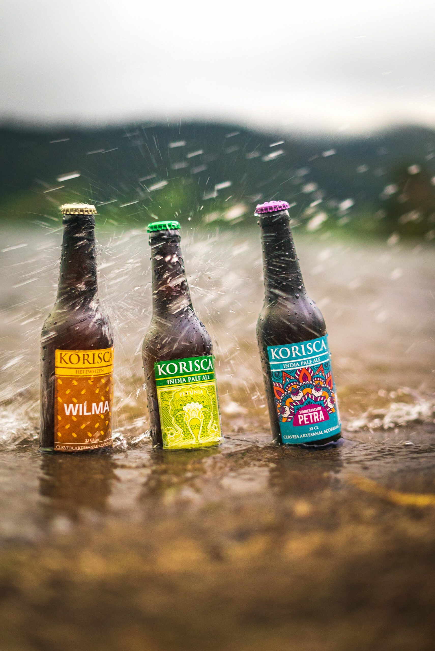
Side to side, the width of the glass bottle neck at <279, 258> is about 0.031 m.
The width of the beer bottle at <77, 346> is 0.062 m.
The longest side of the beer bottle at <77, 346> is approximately 0.218 m.
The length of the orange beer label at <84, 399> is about 0.085 m.
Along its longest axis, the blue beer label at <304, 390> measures 0.085 m.
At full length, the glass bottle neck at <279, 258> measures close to 0.079 m.
